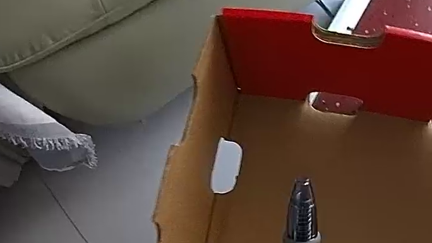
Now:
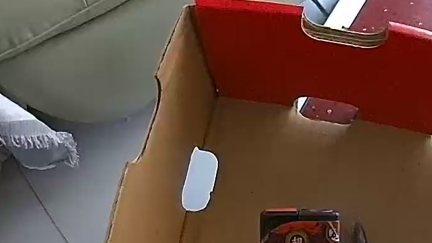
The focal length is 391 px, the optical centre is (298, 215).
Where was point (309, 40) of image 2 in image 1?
[318, 43]
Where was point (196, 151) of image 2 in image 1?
[223, 142]
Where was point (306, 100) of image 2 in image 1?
[317, 94]
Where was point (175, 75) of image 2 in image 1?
[207, 75]
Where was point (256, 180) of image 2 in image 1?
[275, 166]
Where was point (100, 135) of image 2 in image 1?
[116, 137]
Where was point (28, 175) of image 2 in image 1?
[46, 177]
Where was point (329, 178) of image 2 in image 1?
[339, 162]
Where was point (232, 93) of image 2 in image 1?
[252, 91]
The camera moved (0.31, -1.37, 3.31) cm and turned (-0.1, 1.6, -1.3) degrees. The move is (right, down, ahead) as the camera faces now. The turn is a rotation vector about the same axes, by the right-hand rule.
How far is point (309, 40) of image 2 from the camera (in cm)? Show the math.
Same point in image 1: (318, 43)
Lens distortion: too large to triangulate
Estimated depth: about 17.4 cm
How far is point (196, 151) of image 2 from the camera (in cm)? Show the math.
Same point in image 1: (223, 142)
Lens distortion: small
Corrected for the turn = (223, 142) rotated by (0.1, -1.6, 1.3) degrees = (213, 139)
Parallax in x = 213 - 196 = 17 px
Pixels from centre = 213 - 298 = -85 px
Depth = (focal length * move right - pixels from centre * move ahead) / parallax = (391 * 0.31 - (-85) * 3.31) / 17 = (121.21 - (-281.35)) / 17 = 402.56 / 17 = 23.7 cm
